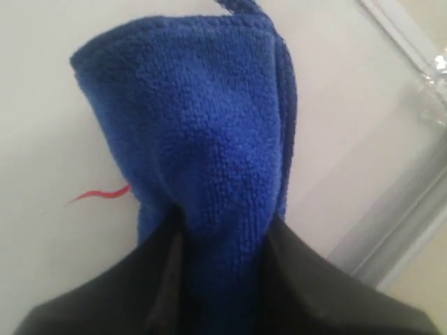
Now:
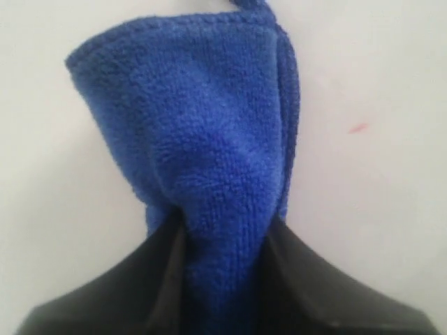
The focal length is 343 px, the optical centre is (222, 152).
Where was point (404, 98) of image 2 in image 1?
hidden
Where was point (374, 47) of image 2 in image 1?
hidden
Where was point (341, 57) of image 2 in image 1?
hidden
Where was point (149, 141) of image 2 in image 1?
moved
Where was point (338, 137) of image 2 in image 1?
hidden
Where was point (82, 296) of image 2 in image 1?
on the gripper
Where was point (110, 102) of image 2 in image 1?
moved
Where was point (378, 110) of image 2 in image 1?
hidden
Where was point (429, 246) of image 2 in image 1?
hidden
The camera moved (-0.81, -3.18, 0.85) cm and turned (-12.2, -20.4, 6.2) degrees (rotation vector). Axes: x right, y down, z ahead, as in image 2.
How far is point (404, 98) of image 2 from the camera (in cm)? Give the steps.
Match in image 1: hidden, so can't triangulate
Estimated depth ≈ 13.1 cm
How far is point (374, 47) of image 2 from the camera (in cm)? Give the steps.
Match in image 1: hidden, so can't triangulate
Estimated depth ≈ 13.1 cm
